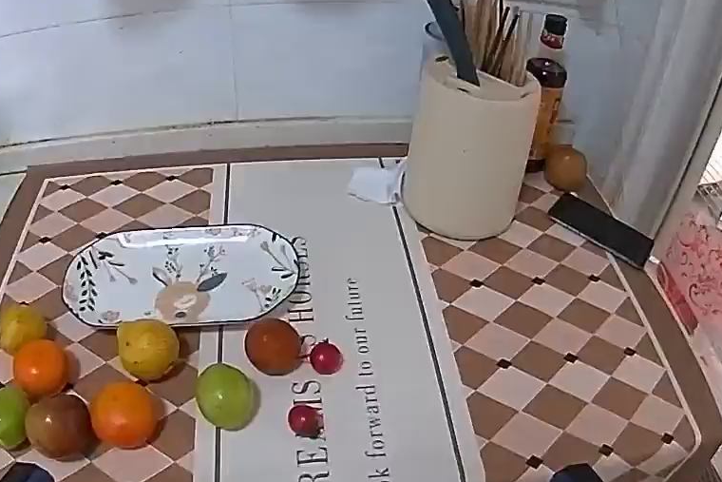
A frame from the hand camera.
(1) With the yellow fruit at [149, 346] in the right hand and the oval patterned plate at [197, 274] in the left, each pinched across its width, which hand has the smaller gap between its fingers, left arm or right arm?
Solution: right arm
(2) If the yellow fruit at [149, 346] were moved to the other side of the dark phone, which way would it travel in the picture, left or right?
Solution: right
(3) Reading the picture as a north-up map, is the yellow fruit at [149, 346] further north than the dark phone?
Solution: no
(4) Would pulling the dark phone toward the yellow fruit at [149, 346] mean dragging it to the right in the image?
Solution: no
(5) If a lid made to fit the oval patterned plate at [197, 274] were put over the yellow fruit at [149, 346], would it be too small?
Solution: no
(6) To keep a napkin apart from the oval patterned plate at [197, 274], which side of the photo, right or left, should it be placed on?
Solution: right
